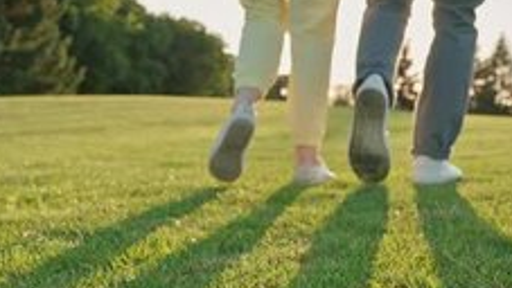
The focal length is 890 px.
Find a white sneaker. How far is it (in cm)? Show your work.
Pixel: (371, 131)
Endpoints: (368, 181), (373, 75)
Span in the image = √((373 - 368)² + (181 - 75)²) = 106 px
Physical span ≈ 27.7 cm
Distance = focal length × physical span / span in the image = 890 × 27.7 / 106 = 232.6 cm
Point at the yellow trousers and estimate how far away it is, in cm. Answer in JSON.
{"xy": [292, 1], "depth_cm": 250.9}
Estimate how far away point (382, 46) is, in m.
2.404
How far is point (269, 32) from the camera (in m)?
2.551
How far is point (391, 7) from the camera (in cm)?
241.7
